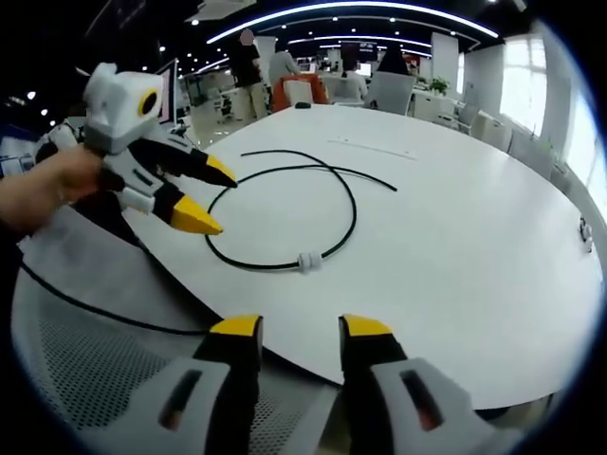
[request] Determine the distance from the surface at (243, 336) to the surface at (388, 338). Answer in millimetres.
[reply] 66
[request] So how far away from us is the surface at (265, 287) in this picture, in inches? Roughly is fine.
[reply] 10
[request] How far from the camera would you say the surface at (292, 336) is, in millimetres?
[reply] 210
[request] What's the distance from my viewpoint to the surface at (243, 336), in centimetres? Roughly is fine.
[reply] 8
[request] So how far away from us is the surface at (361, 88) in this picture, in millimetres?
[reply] 1932
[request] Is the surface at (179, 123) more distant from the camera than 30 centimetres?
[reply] Yep
